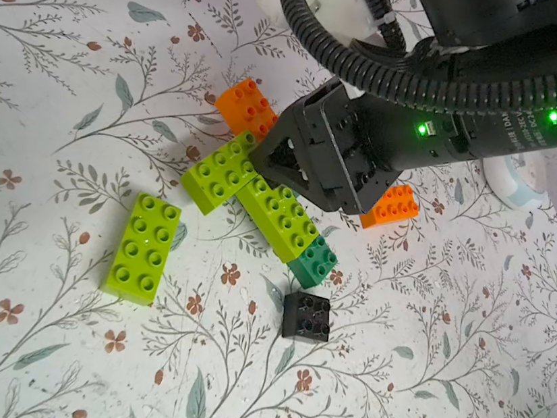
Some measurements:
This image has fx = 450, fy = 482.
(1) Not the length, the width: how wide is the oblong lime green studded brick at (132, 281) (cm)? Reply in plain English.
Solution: The estimated width of the oblong lime green studded brick at (132, 281) is 3 centimetres.
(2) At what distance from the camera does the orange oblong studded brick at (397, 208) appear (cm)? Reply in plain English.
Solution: From where the picture was taken, the orange oblong studded brick at (397, 208) is about 45 centimetres away.
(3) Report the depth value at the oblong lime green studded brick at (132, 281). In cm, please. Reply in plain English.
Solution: Looking through the camera, the oblong lime green studded brick at (132, 281) is about 29 centimetres away.
